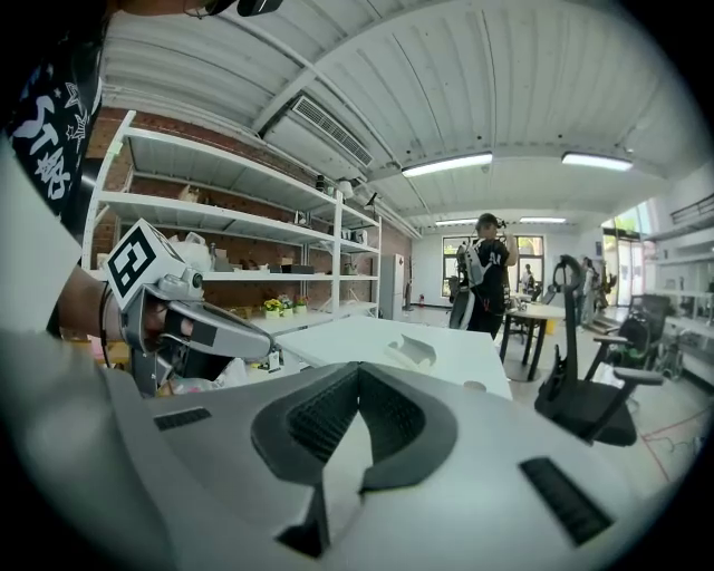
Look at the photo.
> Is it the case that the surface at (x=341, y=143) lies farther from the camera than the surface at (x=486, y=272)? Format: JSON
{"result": true}
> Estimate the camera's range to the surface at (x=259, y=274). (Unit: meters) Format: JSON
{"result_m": 1.15}
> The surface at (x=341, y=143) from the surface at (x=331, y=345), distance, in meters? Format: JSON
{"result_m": 2.15}
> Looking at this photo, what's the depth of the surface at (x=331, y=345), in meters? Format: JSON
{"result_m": 0.63}
